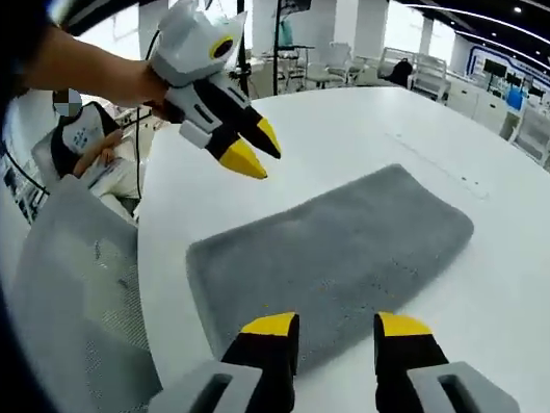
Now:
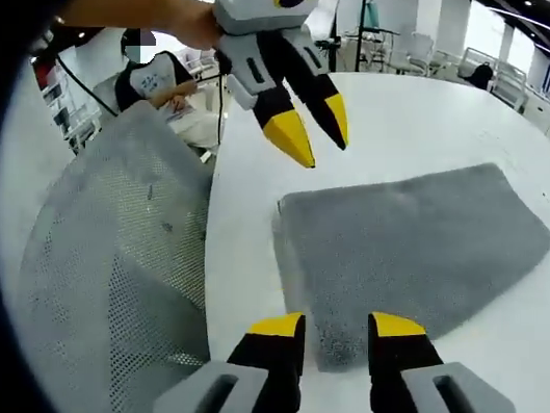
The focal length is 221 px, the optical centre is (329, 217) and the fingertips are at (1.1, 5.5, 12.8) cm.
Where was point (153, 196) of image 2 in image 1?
[100, 254]
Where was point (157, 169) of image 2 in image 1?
[93, 236]
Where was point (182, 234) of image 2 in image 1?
[124, 292]
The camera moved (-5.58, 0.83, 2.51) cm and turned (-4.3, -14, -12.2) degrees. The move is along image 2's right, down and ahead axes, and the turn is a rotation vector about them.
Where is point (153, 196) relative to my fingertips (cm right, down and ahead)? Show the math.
In image 1: (100, 254)
Lens distortion: too large to triangulate
Depth by eye ≈ 19.4 cm
Right of the camera ≈ -20.5 cm
Down from the camera ≈ -2.4 cm
Offset = (right, down, depth) − fingertips = (-20.5, -2.4, 19.4) − (1.1, 5.5, 12.8) = (-21.6, -7.9, 6.6) cm
Between the fingers? no
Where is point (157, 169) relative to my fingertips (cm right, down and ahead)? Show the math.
In image 1: (93, 236)
Lens distortion: too large to triangulate
Depth by eye ≈ 20.9 cm
Right of the camera ≈ -21.6 cm
Down from the camera ≈ -6.0 cm
Offset = (right, down, depth) − fingertips = (-21.6, -6.0, 20.9) − (1.1, 5.5, 12.8) = (-22.7, -11.5, 8.1) cm
Between the fingers? no
